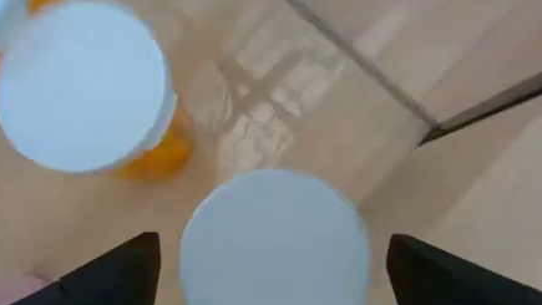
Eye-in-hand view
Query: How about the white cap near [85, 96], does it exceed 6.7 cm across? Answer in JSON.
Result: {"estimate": false}
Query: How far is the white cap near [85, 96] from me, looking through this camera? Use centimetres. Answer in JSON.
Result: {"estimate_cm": 10.2}
